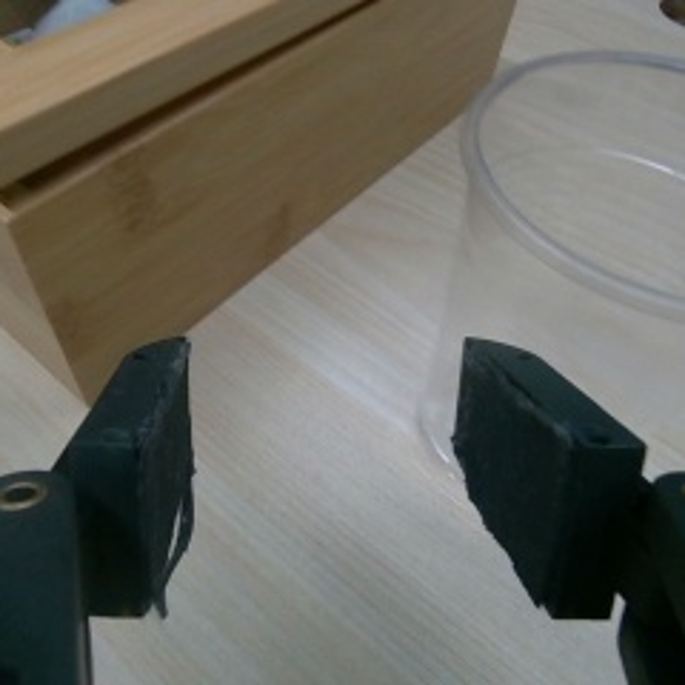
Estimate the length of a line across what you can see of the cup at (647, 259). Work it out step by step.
Actual span ≈ 7.4 cm
Edge pixels: (647, 55), (647, 426)
Span in pixels = 426 − 55 = 371 px
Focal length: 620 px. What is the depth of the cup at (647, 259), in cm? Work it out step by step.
Depth = focal length × actual span / span in pixels = 620 × 7.4 / 371 = 12.4 cm
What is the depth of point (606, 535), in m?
0.07
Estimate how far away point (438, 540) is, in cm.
16.0
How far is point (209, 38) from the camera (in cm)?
13.7
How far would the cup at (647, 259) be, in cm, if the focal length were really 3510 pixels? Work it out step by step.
Depth = focal length × actual span / span in pixels = 3510 × 7.4 / 371 = 70.0 cm
